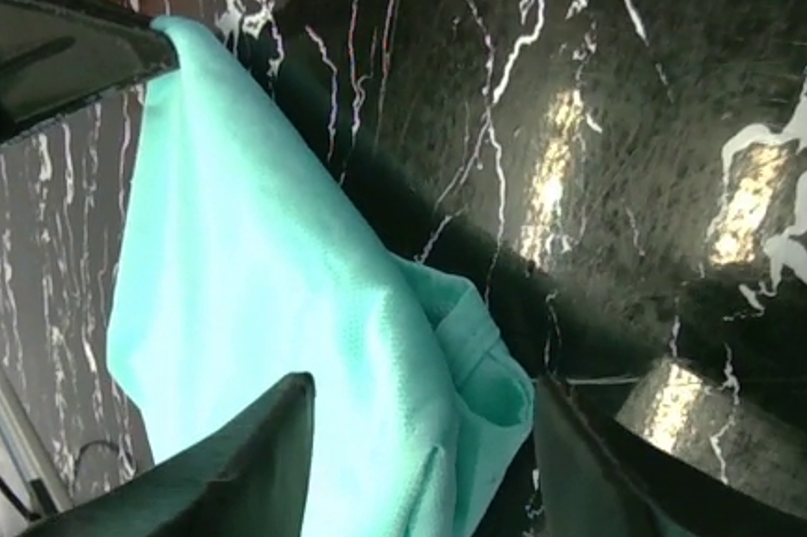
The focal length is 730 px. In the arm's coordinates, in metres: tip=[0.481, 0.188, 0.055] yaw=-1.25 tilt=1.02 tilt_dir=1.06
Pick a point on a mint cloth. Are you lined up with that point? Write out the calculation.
Mint cloth: at (256, 276)
Spot straight below the gripper: (561, 347)
Offset right in the picture ≈ -0.100 m
Offset up in the picture ≈ 0.009 m
Picture right, in the arm's axes = (cos(yaw), sin(yaw)) = (cos(-1.25), sin(-1.25)) = (0.315, -0.949)
Picture up, in the arm's axes = (-sin(yaw), cos(yaw)) = (0.949, 0.315)
Move = offset right · picture right + offset up · picture up = -0.100 · (0.315, -0.949) + 0.009 · (0.949, 0.315) = (-0.023, 0.098) m
Goal = tip + move = (0.481, 0.188) + (-0.023, 0.098) = (0.458, 0.286) m
Distance to move = √((-0.023)² + 0.098²) = 0.101 m
Lined up (within 0.02 m)? 0.101 ≥ 0.02, so no
